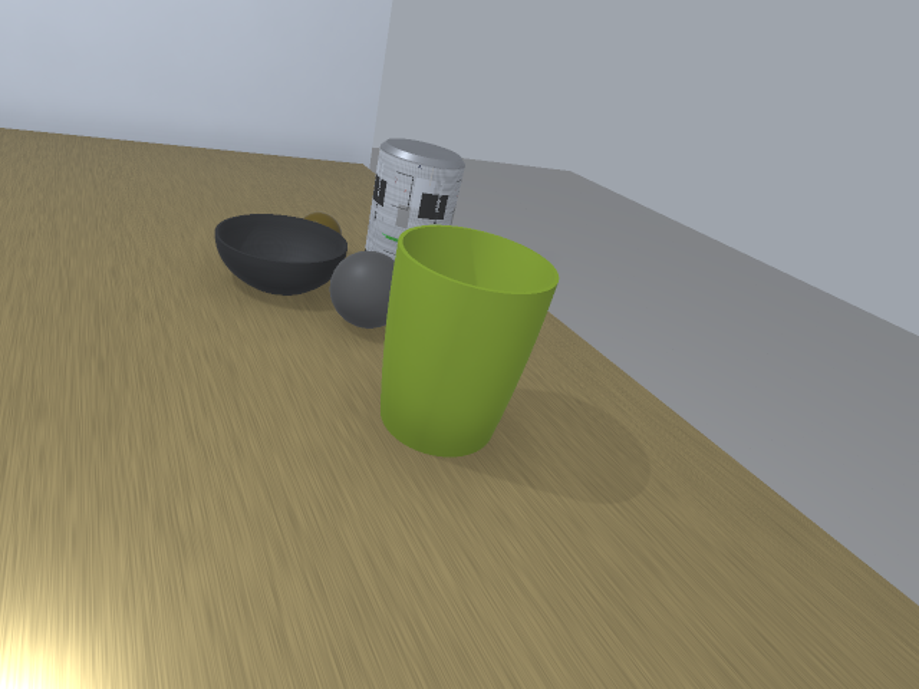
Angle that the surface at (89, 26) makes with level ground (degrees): 90 degrees
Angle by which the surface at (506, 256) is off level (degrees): 89 degrees
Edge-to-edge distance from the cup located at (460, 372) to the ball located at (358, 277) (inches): 1.9 inches
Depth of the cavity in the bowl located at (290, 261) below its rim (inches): 1.4 inches
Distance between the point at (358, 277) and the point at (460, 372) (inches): 5.3 inches
